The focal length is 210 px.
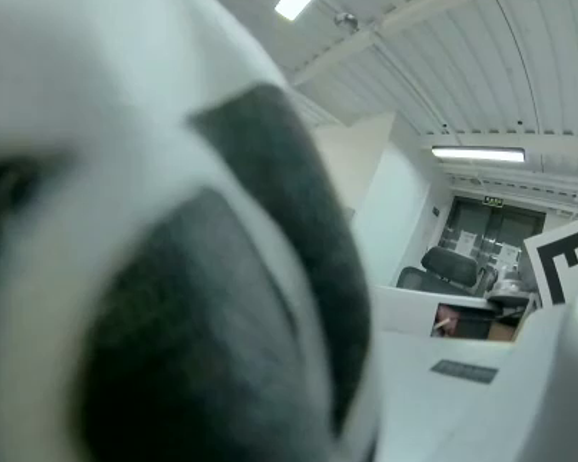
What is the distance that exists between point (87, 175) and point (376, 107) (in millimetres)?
3456

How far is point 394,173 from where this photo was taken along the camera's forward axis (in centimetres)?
286.0

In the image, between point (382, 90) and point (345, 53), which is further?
point (382, 90)

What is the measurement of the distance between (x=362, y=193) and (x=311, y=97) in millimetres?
1565

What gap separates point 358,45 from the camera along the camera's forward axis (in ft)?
5.24

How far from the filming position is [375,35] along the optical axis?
54.11 inches

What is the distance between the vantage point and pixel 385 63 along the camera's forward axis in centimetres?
186.4

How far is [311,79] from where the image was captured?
261.0cm

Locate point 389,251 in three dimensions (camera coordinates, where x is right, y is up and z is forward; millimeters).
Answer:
(1511, -320, 3267)

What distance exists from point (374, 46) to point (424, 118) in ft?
4.23

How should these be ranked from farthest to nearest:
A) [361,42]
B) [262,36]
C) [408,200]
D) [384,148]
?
1. [408,200]
2. [384,148]
3. [262,36]
4. [361,42]

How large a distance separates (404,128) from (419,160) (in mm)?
628

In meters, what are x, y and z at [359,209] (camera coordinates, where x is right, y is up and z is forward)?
(0.891, 0.253, 2.737)

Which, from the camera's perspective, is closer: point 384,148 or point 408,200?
point 384,148

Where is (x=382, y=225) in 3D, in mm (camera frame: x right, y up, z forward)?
(1299, 57, 3016)

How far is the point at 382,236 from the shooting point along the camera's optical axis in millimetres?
3083

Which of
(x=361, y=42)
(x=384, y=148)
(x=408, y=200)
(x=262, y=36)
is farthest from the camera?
(x=408, y=200)

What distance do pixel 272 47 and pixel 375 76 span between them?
1.32 meters

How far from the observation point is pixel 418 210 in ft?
11.13

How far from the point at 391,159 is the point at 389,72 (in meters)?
1.11

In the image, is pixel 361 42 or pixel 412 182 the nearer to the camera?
pixel 361 42

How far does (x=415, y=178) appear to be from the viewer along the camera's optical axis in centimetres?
313.6

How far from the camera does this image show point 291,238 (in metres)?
0.08
